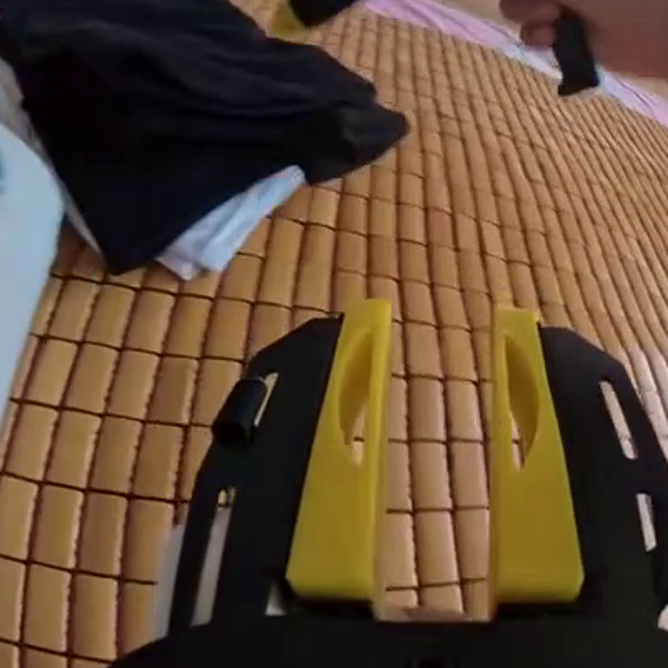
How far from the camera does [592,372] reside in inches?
3.42

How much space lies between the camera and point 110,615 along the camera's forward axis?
17.4cm

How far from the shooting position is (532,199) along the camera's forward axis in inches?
14.90

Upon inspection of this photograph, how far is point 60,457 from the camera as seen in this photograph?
0.670 feet

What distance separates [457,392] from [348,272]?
100mm

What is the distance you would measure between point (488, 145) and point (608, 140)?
0.794 ft

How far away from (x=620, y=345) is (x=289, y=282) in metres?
0.248

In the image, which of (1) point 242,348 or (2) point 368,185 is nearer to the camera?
(1) point 242,348

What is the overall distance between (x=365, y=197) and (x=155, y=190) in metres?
0.150

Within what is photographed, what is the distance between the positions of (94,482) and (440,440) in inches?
6.77

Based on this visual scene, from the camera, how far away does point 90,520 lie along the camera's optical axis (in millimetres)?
193

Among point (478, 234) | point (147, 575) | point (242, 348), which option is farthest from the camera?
point (478, 234)

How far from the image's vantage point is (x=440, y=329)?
28.1 centimetres

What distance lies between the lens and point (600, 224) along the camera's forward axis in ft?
1.274

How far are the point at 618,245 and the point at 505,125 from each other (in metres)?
0.182

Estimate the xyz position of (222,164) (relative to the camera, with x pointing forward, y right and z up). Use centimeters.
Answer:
(27.5, -7.1, 10.1)

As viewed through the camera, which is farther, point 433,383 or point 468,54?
point 468,54

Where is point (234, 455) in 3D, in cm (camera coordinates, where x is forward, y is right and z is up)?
(8.5, -1.9, -2.2)

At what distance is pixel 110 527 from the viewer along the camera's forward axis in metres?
0.194

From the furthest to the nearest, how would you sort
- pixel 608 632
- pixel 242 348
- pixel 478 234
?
pixel 478 234
pixel 242 348
pixel 608 632

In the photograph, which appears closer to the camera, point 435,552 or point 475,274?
point 435,552

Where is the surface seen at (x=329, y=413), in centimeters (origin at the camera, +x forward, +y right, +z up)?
(8.9, -0.1, -1.5)

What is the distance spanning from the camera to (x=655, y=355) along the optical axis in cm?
31.0
